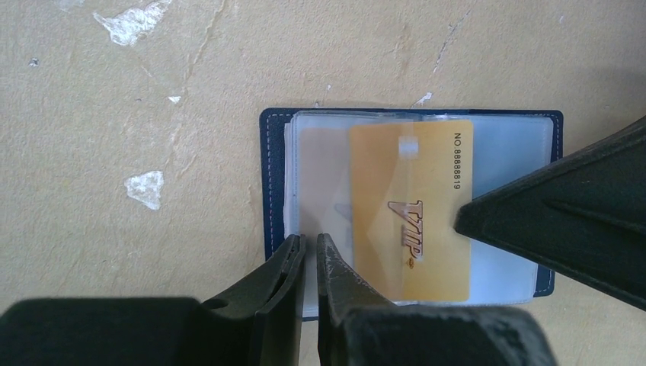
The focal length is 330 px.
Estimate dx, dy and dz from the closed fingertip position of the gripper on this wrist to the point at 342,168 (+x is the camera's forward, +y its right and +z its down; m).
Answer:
(0.005, 0.015, -0.033)

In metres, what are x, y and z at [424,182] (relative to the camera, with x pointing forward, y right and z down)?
(0.150, 0.044, -0.002)

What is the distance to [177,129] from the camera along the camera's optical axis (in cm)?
14.4

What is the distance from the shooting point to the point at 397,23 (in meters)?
0.156

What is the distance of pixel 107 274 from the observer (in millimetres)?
146

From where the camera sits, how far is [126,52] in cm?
13.8

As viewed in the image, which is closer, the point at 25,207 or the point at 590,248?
the point at 590,248

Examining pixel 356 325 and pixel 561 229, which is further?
pixel 561 229

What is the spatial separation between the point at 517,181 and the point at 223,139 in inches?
4.96

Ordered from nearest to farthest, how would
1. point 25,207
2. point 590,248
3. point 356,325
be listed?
point 356,325 < point 590,248 < point 25,207

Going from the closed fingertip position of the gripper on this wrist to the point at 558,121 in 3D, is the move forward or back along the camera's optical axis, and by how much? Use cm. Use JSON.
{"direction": "forward", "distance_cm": 2.6}

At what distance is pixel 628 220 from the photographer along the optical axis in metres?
0.107

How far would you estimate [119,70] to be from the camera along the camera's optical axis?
13.8 cm

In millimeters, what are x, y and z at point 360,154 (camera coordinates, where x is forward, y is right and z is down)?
(152, 15, -15)

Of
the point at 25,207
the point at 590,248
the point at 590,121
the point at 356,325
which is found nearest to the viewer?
the point at 356,325

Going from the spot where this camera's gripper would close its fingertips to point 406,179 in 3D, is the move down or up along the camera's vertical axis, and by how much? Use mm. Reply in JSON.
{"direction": "up", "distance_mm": 28}

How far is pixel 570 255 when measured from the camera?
119 mm

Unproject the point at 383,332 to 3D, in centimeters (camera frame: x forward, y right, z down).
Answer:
(3.1, 0.5, 1.4)

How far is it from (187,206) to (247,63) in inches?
2.75

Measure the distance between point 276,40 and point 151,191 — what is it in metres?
0.088

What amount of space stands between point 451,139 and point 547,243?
56 mm

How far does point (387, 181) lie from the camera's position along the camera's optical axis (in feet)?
0.500

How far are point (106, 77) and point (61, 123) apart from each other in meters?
0.027

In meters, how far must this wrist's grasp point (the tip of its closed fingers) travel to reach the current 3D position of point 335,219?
0.016

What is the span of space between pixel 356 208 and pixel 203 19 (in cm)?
10.8

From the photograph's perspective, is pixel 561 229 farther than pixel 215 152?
No

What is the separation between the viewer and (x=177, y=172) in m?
0.146
